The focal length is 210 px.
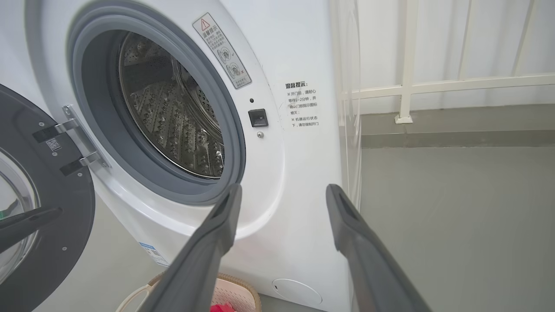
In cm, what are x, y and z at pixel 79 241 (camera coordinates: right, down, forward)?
(-38.0, 16.5, 38.9)

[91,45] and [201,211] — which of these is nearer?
[91,45]

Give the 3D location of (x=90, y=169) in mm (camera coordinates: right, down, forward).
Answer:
(-377, 29, 417)

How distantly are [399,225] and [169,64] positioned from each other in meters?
0.764

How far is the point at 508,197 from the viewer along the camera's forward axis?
578mm

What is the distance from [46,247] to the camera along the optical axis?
34.3 centimetres

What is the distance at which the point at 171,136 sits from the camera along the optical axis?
1.906 ft

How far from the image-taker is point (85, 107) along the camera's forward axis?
13.67 inches

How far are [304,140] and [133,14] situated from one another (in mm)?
235

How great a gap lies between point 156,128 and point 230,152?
366mm

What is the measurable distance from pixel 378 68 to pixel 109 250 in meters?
1.240

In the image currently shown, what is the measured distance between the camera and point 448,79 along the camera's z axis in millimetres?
795

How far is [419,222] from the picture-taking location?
0.578 metres

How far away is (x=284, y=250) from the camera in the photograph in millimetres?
339

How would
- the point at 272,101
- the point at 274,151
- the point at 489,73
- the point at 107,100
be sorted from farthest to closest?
the point at 489,73 → the point at 107,100 → the point at 274,151 → the point at 272,101

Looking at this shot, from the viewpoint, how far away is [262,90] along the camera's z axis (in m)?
0.226

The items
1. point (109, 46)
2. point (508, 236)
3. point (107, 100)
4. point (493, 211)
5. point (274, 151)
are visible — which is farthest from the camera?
point (493, 211)

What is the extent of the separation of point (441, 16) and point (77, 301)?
58.11 inches

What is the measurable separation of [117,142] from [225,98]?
283 mm

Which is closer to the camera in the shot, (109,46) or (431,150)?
(109,46)

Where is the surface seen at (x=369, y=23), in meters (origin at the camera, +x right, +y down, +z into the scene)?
(0.346, -0.496, 0.782)

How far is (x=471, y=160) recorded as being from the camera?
0.747m

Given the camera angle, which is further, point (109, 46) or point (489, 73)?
point (489, 73)
